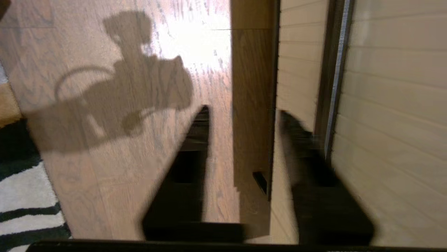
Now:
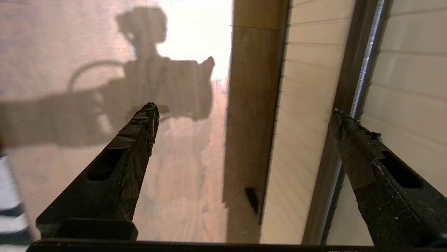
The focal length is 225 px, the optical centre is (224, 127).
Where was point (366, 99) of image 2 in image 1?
[343, 82]
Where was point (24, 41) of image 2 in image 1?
[52, 59]
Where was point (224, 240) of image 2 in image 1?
[238, 221]
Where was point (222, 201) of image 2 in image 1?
[234, 185]
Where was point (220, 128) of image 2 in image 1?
[226, 120]
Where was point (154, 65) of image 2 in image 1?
[164, 70]
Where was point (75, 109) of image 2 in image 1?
[99, 114]
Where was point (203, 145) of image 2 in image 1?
[213, 137]
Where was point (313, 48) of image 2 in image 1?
[301, 45]
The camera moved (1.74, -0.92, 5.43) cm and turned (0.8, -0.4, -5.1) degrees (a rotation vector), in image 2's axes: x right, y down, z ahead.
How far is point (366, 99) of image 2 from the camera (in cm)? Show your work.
Match in image 1: (343, 82)
Lens distortion: small
Corrected for the turn = (343, 82) rotated by (-0.8, 0.4, 5.1) degrees = (348, 96)
Parallax in x = 348 - 366 = -18 px
Pixels from centre = 348 - 224 = 124 px
Depth = (focal length * move right - pixels from centre * move ahead) / parallax = (225 * 1.74 - 124 * 5.43) / (-18) = (391.5 - 673.32) / (-18) = -281.82 / (-18) = 15.7 cm
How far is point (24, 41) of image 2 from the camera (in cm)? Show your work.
Match in image 1: (52, 59)
Lens distortion: small
Corrected for the turn = (52, 59) rotated by (-0.8, 0.4, 5.1) degrees = (62, 48)
Parallax in x = 62 - 24 = 38 px
Pixels from centre = 62 - 224 = -162 px
Depth = (focal length * move right - pixels from centre * move ahead) / parallax = (225 * 1.74 - (-162) * 5.43) / 38 = (391.5 - (-879.66)) / 38 = 1271.16 / 38 = 33.5 cm
